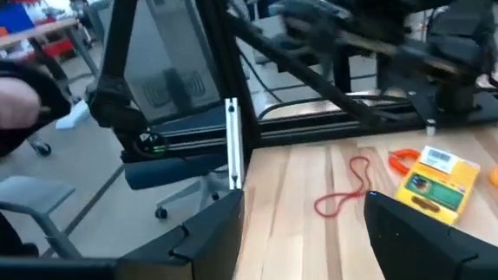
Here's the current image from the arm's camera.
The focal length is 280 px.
In the photo, does the box @ <438, 182> appear to the left of the hand? Yes or no?
Answer: No.
Along the approach vector, what's the offset from the TCP to the box @ <438, 182>? Roughly is fine.
Answer: 22cm.
